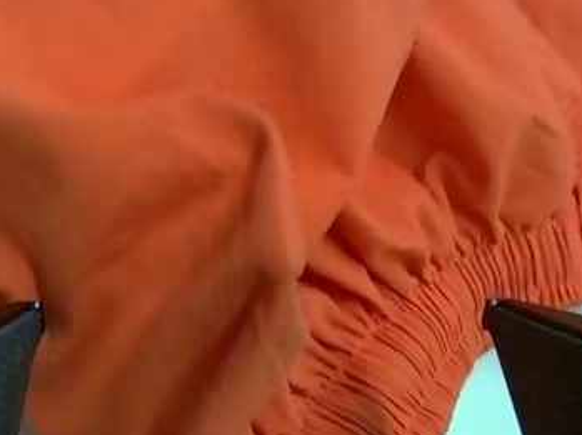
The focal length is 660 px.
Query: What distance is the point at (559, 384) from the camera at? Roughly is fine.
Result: It's about 9 centimeters away.
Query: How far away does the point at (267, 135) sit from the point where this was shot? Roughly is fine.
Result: The depth is 10 centimeters.
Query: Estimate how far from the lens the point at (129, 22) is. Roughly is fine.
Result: Estimated at 11 centimeters.
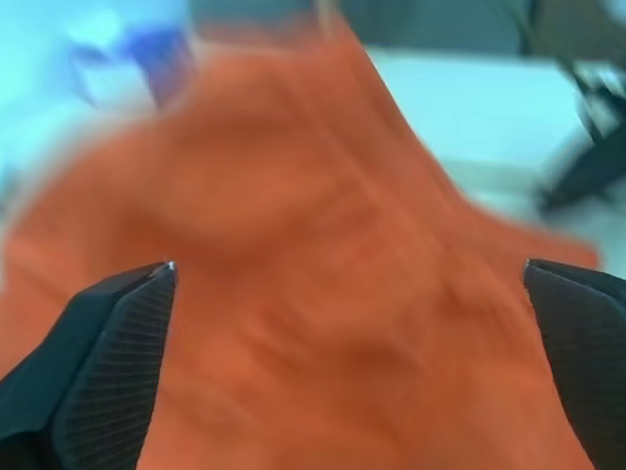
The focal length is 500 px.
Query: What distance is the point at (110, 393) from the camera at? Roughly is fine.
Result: It's about 7 centimeters away.
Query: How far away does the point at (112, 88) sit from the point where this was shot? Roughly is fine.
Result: The depth is 62 centimeters.
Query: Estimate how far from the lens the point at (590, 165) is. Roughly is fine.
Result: Estimated at 30 centimeters.
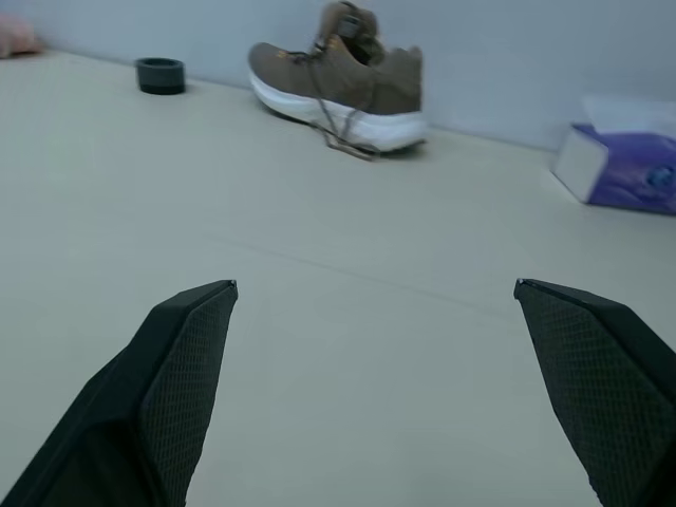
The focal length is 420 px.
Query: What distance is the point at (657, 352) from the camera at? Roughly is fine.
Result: It's about 6 centimeters away.
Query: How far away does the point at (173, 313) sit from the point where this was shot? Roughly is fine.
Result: The depth is 7 centimeters.
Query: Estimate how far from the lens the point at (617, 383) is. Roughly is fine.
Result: Estimated at 7 centimeters.
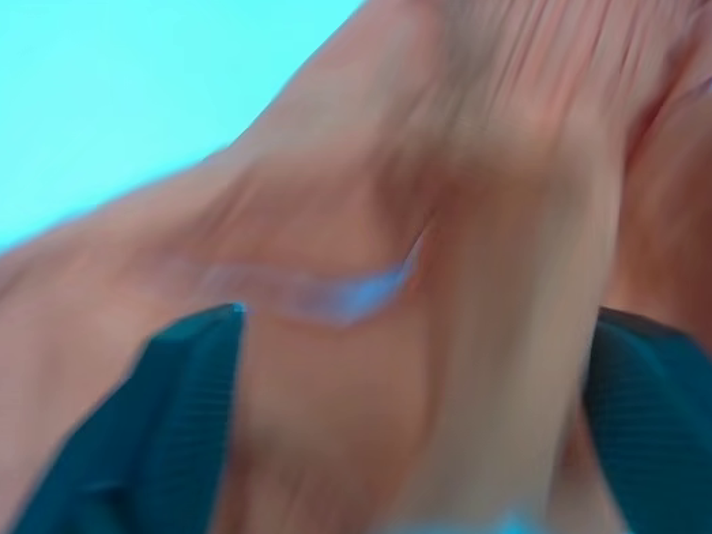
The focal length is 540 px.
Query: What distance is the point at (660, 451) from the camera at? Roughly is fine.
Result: It's about 7 centimeters away.
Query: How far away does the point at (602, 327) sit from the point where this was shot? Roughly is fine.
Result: The depth is 9 centimeters.
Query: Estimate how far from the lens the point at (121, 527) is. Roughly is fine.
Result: Estimated at 6 centimeters.
